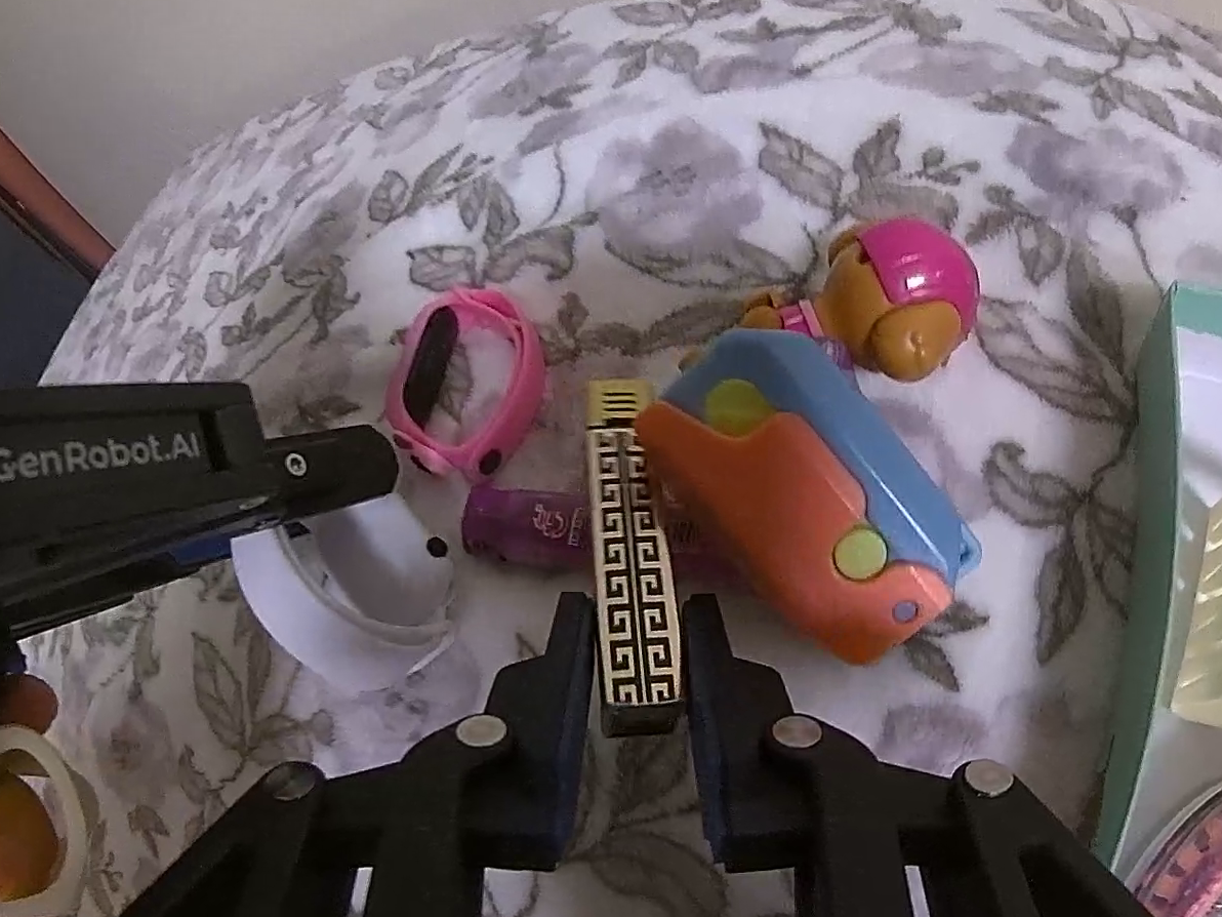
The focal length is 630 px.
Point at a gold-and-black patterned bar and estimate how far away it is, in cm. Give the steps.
Pixel: (638, 618)
Edge pixels: (595, 559), (668, 554)
Apparent size = sqrt((668 - 595)^2 + (559 - 554)^2) = 73 px
Physical size ≈ 1.4 cm
Depth = focal length * physical size / apparent size = 630 * 1.4 / 73 = 12.1 cm
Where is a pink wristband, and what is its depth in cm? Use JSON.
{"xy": [455, 312], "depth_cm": 20.9}
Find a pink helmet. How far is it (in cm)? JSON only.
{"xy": [917, 261], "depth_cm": 12.8}
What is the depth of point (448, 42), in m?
0.385
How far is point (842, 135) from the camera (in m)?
0.197
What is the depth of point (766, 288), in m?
0.182
